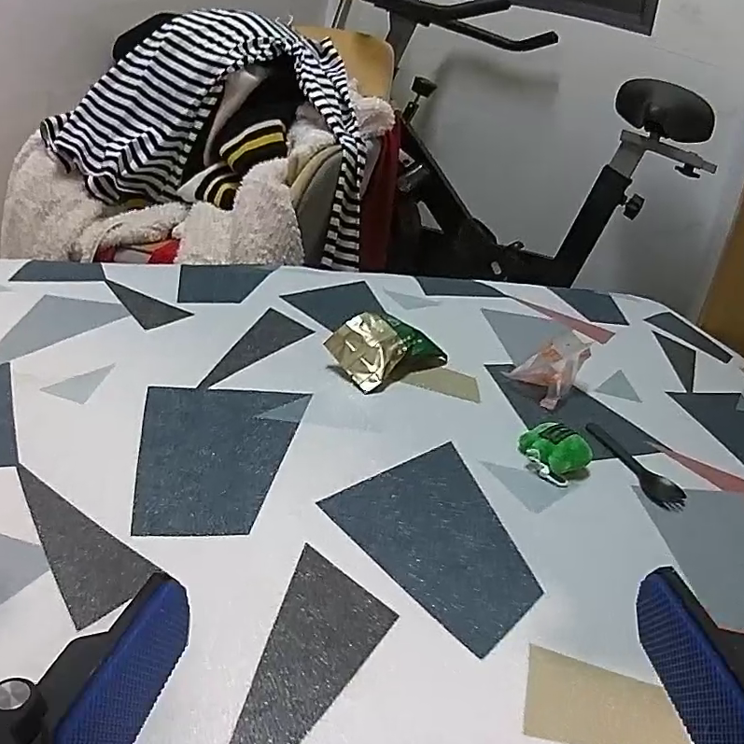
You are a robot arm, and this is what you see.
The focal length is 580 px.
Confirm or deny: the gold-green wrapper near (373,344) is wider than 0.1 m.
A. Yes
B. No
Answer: B
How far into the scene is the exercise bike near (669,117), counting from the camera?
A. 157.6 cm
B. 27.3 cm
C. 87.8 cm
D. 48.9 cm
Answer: C
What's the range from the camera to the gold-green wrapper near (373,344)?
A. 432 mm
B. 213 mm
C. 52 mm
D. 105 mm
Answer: A
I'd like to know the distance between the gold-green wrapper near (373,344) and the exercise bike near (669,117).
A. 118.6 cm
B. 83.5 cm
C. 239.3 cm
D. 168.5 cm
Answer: B
